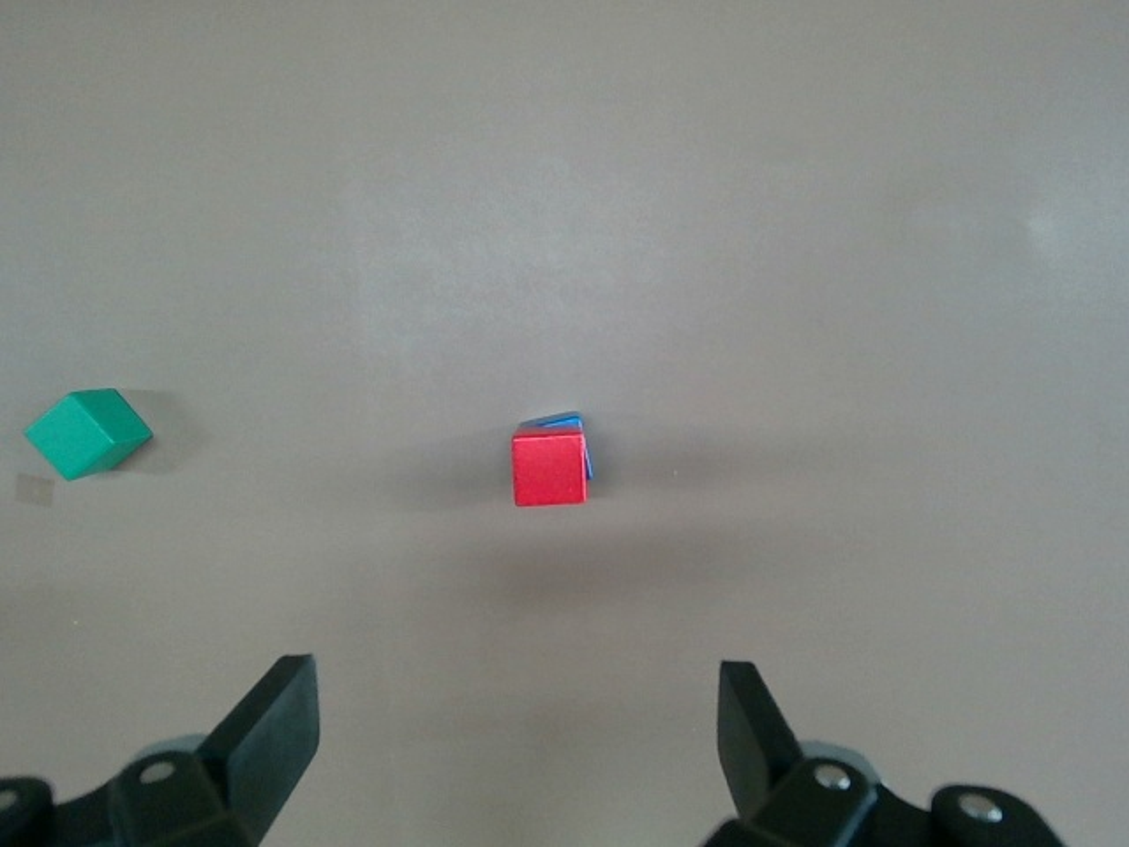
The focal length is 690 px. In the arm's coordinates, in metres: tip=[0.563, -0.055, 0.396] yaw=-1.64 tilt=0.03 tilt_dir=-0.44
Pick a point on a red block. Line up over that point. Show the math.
Red block: pixel (551, 477)
Spot straight below the gripper: (543, 477)
Gap right in the image ≈ 0.005 m
Gap up in the image ≈ -0.001 m
Image right, in the arm's axes = (cos(yaw), sin(yaw)) = (cos(-1.64), sin(-1.64)) = (-0.069, -0.998)
Image up, in the arm's axes = (-sin(yaw), cos(yaw)) = (0.998, -0.069)
Move = gap right × image right + gap up × image up = 0.005 × (-0.069, -0.998) + (-0.001) × (0.998, -0.069) = (-0.001, -0.005) m
Target = tip + move = (0.563, -0.055) + (-0.001, -0.005) = (0.562, -0.060) m
Length of the move = √((-0.001)² + (-0.005)²) = 0.005 m
Lined up already (within 0.02 m)? 0.005 < 0.02, so yes
